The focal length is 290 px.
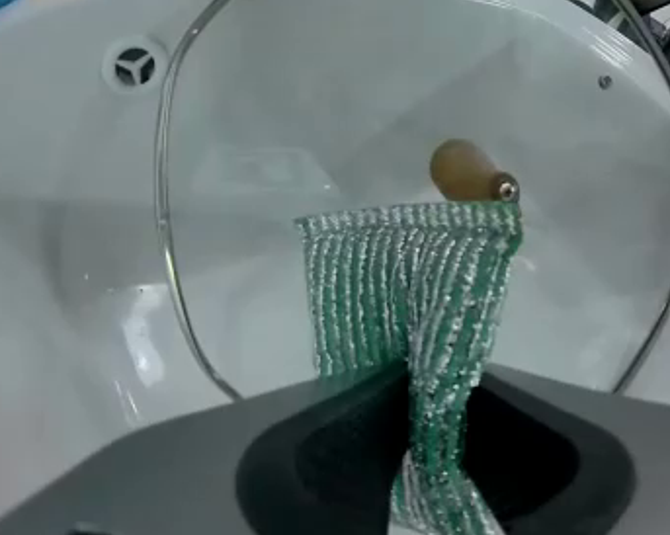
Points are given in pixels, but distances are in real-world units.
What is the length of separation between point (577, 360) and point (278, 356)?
22.0cm

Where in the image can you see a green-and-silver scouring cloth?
[415,284]

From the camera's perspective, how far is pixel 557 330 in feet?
0.618

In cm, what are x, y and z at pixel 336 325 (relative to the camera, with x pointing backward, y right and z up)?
(-10.1, 0.0, -1.9)

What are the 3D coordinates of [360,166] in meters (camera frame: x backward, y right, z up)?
(-0.197, 0.016, 0.069)

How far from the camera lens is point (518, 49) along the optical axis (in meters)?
0.165

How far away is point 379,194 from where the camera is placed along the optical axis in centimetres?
21.1

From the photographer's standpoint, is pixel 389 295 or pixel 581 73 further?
pixel 581 73

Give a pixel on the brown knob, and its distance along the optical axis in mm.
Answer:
(469,170), 143 mm

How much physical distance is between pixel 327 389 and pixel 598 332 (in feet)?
0.768

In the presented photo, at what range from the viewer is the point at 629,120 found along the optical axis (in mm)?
128

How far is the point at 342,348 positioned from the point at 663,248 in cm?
24.6

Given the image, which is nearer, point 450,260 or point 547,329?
point 450,260

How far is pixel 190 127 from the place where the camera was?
0.435ft

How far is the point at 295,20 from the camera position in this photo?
4.47 inches

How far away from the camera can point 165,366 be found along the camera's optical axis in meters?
0.164

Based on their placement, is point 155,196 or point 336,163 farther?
point 336,163

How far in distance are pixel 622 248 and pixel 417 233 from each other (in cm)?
22.0

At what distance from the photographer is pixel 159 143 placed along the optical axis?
13.1cm
